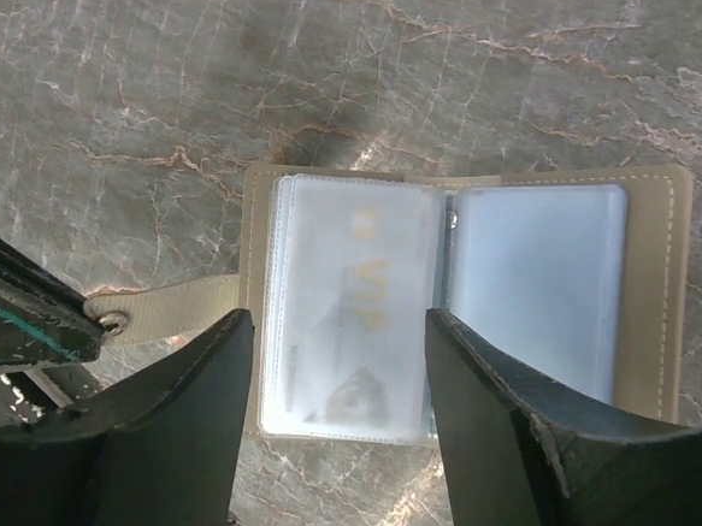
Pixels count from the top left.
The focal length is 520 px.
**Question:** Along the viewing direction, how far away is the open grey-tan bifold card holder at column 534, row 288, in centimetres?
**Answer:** 16.6 centimetres

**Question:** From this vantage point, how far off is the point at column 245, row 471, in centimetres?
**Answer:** 22.5 centimetres

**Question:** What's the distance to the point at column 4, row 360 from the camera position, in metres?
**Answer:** 0.148 metres

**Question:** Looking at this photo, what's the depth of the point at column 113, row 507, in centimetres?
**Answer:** 6.0 centimetres

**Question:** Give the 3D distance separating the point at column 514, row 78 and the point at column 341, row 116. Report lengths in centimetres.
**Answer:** 6.7 centimetres

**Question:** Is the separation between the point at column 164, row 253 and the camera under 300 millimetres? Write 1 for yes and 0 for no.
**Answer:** 1

